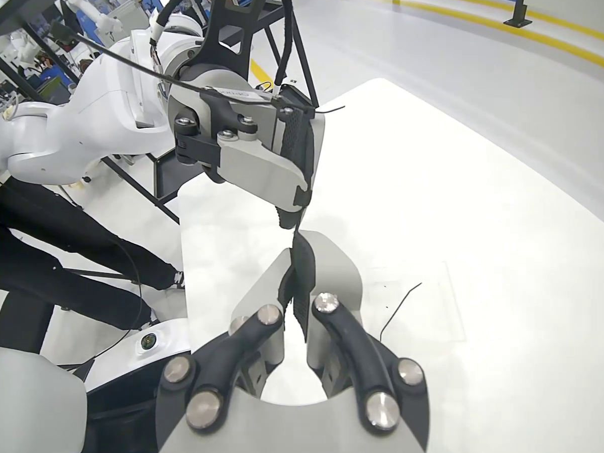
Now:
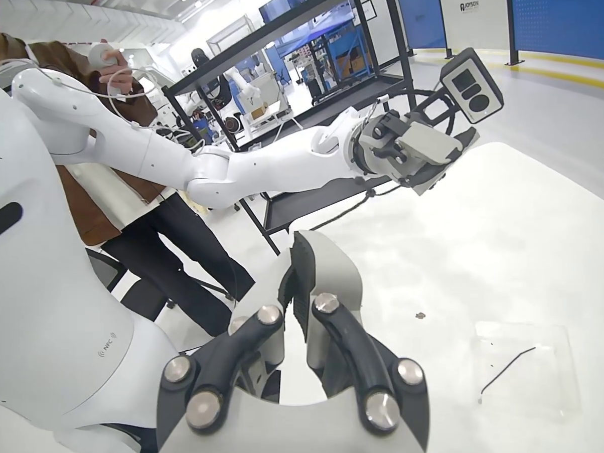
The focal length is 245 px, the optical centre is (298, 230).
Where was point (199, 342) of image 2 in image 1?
[114, 341]
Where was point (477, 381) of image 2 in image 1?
[375, 324]
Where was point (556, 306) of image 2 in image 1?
[436, 241]
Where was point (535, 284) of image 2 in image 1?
[418, 222]
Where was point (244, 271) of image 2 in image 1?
[144, 251]
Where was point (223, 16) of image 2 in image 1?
out of view
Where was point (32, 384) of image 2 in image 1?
out of view
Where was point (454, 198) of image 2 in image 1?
[346, 144]
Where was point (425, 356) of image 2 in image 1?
hidden
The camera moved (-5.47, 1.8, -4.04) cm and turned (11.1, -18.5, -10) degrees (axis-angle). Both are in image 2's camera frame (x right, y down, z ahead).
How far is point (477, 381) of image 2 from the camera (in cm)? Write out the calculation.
In image 1: (375, 324)
Lens distortion: too large to triangulate
Estimated depth ≈ 27.6 cm
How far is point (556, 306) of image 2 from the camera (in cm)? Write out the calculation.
In image 1: (436, 241)
Lens distortion: too large to triangulate
Estimated depth ≈ 28.8 cm
